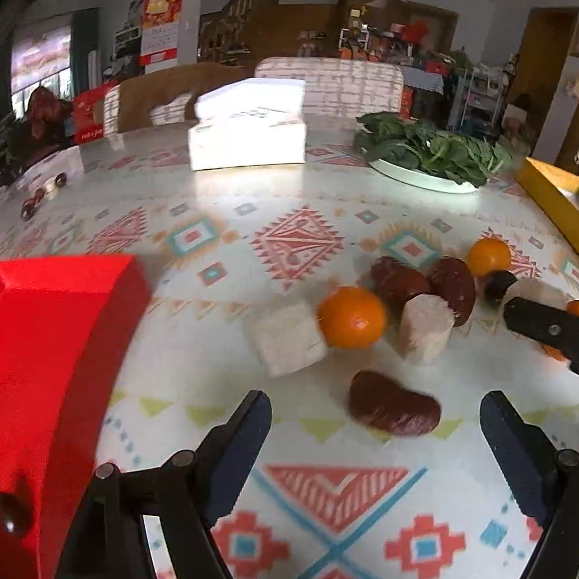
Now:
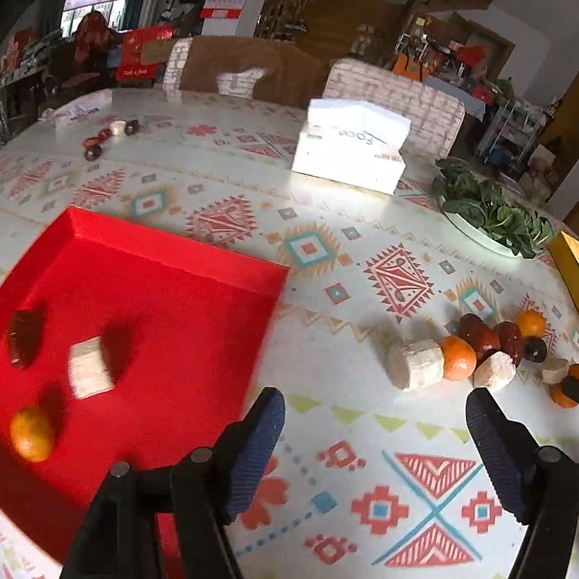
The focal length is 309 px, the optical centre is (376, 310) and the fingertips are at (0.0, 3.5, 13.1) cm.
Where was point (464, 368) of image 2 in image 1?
[363, 328]
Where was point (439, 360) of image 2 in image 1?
[310, 322]
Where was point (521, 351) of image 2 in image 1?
[476, 292]
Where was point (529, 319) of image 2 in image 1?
[486, 251]
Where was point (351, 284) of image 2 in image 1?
[232, 260]
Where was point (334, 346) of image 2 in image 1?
[197, 332]
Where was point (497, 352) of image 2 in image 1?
[419, 295]
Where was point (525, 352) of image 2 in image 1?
[485, 293]
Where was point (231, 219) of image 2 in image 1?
[125, 231]
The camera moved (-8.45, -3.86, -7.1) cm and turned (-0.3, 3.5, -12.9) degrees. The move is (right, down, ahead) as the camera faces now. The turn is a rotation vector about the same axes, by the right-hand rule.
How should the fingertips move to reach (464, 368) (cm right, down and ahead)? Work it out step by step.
In image 1: (363, 328)
Lens distortion: small
Without the rotation = (363, 328) rotated by (0.3, -3.5, 12.9) degrees = (341, 321)
Disparity in x = 341 − 464 = -123 px
Pixels from centre = 341 − 376 = -35 px
Depth = (focal length × move right − pixels from centre × move ahead) ÷ disparity = (309 × (-8.45) − (-35) × (-7.1)) ÷ (-123) = (-2611.05 − 248.5) ÷ (-123) = -2859.55 ÷ (-123) = 23.2 cm
Right of the camera ≈ 7.0 cm
Down from the camera ≈ 4.6 cm
From the fingertips = (right, down, depth) − fingertips = (7.0, 4.6, 23.2) − (0.0, 3.5, 13.1) = (7.0, 1.1, 10.1) cm
Would the fingertips close on that exact spot? no
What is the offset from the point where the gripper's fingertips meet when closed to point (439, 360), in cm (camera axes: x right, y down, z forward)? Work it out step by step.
In image 1: (310, 322)
Lens distortion: small
Without the rotation = (310, 322) rotated by (0.3, -3.5, 12.9) degrees = (289, 303)
Disparity in x = 289 − 439 = -150 px
Pixels from centre = 289 − 376 = -87 px
Depth = (focal length × move right − pixels from centre × move ahead) ÷ disparity = (309 × (-8.45) − (-87) × (-7.1)) ÷ (-150) = (-2611.05 − 617.7) ÷ (-150) = -3228.75 ÷ (-150) = 21.5 cm
Right of the camera ≈ 4.5 cm
Down from the camera ≈ 3.6 cm
From the fingertips = (right, down, depth) − fingertips = (4.5, 3.6, 21.5) − (0.0, 3.5, 13.1) = (4.5, 0.1, 8.4) cm
Would the fingertips close on that exact spot? no
